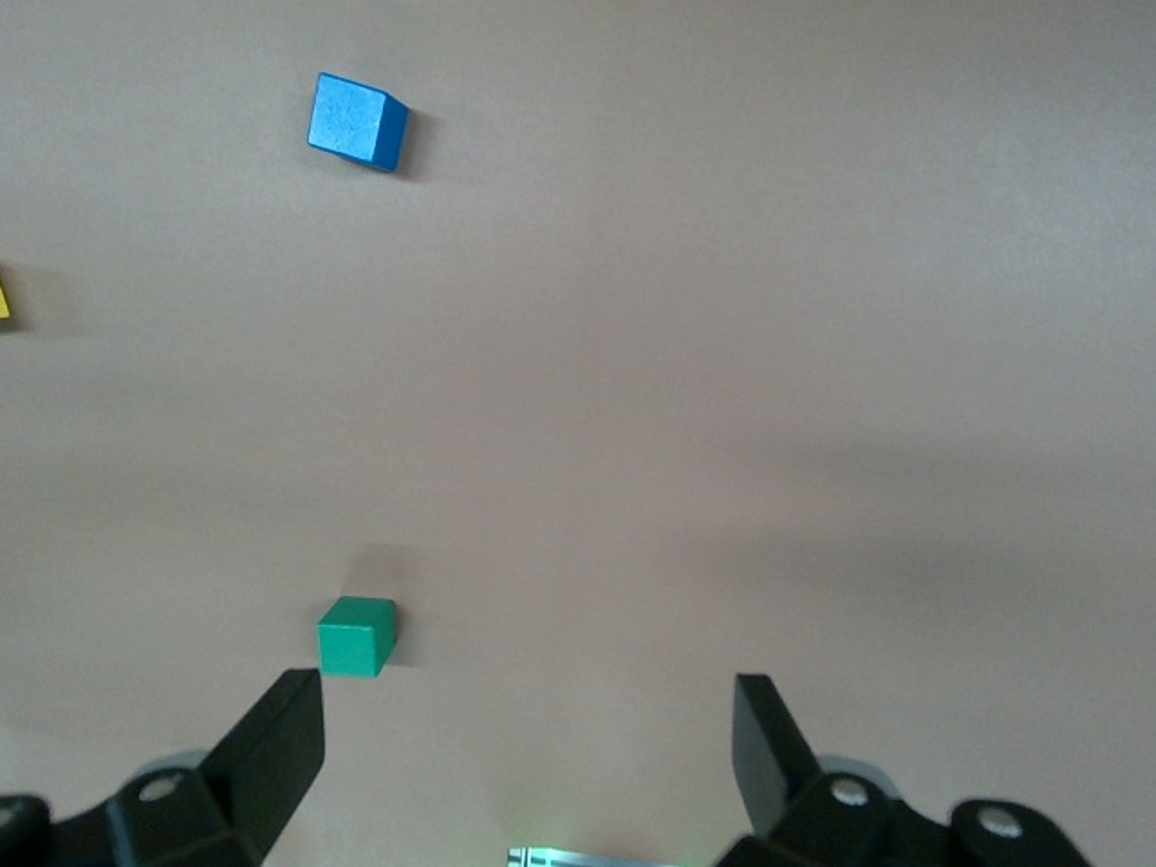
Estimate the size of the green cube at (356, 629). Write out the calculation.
True size ≈ 6.5 cm
Edge pixels: (356, 598), (356, 676)
Size in the image = 676 - 598 = 78 px
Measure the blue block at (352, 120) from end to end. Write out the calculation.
True size ≈ 6.2 cm
Edge pixels: (314, 109), (402, 136)
Size in the image = sqrt((402 - 314)^2 + (136 - 109)^2) = 92 px
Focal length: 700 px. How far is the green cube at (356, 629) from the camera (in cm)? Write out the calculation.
Distance = focal length * true size / size in the image = 700 * 6.5 / 78 = 58.3 cm
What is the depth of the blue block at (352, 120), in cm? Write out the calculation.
Distance = focal length * true size / size in the image = 700 * 6.2 / 92 = 47.2 cm
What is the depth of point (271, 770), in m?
0.124
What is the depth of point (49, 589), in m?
0.642
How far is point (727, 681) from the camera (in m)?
0.623
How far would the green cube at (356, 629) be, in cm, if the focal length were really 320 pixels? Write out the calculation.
Distance = focal length * true size / size in the image = 320 * 6.5 / 78 = 26.7 cm
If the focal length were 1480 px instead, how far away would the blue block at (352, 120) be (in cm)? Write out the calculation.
Distance = focal length * true size / size in the image = 1480 * 6.2 / 92 = 99.7 cm
